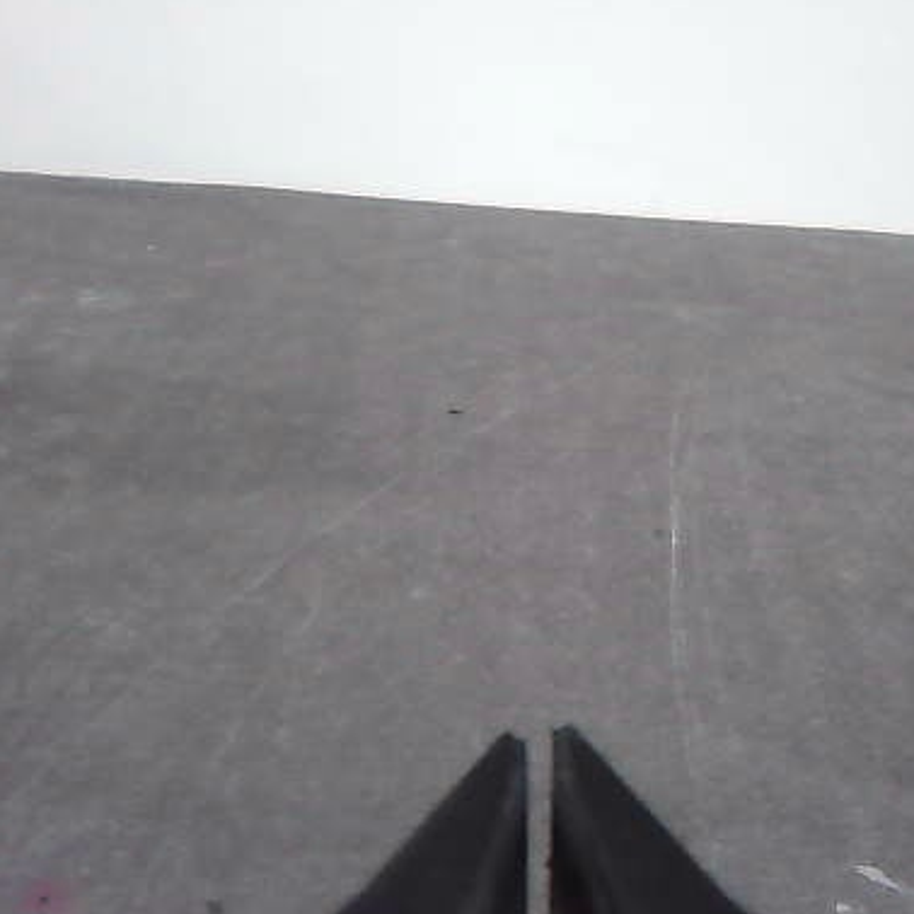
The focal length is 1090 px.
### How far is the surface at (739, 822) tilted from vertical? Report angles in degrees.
90 degrees.

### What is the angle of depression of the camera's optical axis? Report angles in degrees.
30 degrees.

